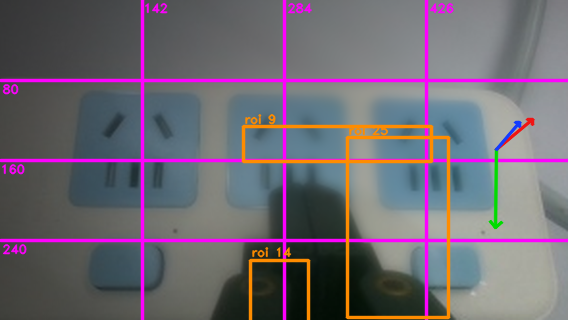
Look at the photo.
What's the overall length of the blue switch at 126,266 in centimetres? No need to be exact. Somewhere around 2 centimetres.
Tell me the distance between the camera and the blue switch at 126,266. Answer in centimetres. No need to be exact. I'd say 10 centimetres.
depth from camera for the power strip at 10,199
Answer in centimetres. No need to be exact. 11 centimetres or so.
